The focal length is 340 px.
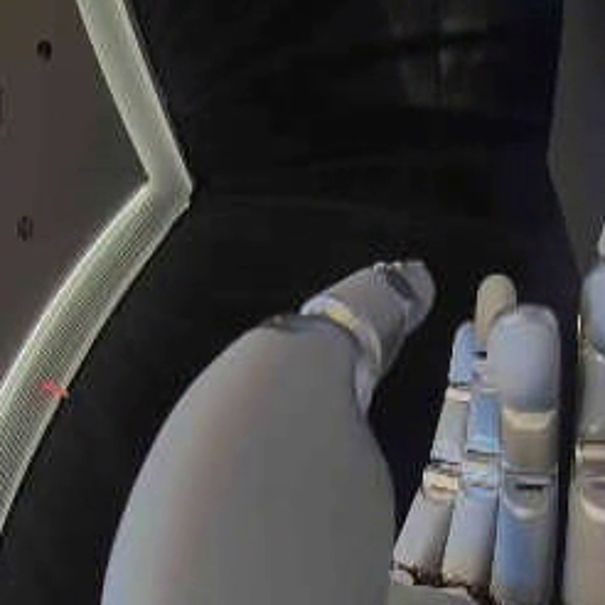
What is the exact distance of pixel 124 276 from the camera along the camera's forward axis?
1503 millimetres

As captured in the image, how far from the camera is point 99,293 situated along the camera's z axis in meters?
1.418

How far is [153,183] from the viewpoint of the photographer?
5.378 feet

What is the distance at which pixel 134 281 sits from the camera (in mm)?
1520

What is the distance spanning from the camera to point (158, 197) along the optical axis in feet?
5.416

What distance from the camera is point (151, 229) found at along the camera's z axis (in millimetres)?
1609

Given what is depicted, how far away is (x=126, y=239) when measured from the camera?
1523 mm
